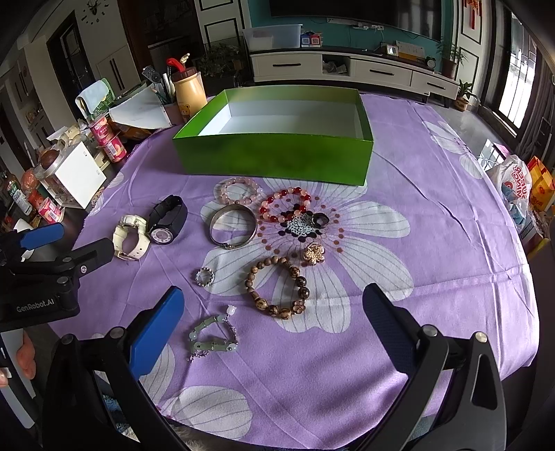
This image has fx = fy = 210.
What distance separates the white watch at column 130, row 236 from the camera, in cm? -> 26.6
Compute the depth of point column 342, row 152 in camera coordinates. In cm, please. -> 23.7
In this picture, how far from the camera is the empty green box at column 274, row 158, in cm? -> 26.8
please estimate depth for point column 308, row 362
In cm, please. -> 16.1
